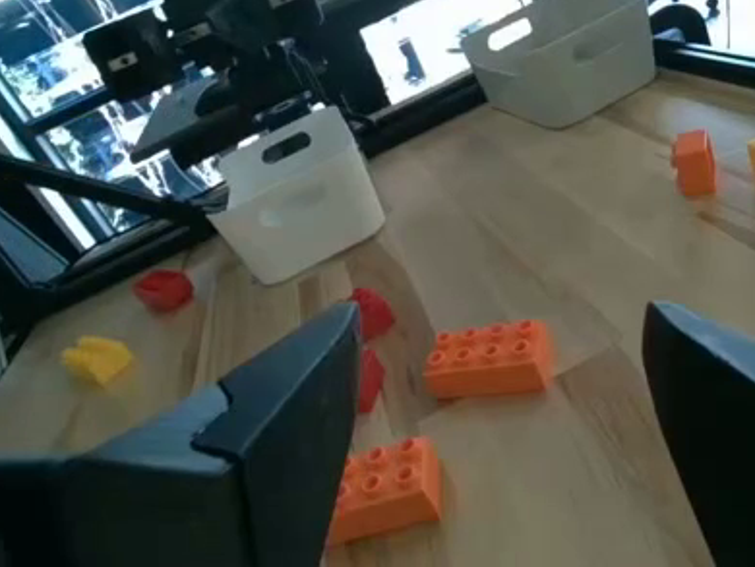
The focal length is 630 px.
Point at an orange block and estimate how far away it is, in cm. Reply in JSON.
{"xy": [388, 500], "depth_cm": 27.1}
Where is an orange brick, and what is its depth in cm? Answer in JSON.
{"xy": [694, 161], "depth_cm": 40.5}
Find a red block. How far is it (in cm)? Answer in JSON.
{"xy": [374, 366], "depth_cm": 37.8}
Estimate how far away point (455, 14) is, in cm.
314.4
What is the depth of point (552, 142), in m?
0.58
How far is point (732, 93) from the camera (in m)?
0.52
